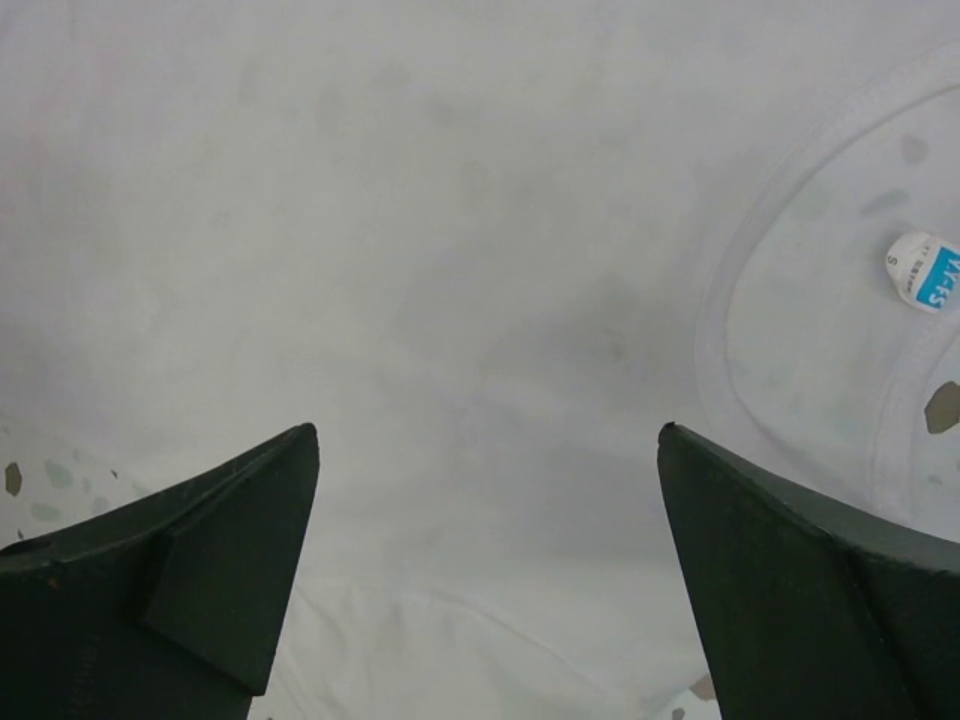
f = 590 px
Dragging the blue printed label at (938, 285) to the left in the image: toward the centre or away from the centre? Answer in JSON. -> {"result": "toward the centre"}
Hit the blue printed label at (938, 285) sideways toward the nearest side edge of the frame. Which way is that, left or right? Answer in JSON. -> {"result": "right"}
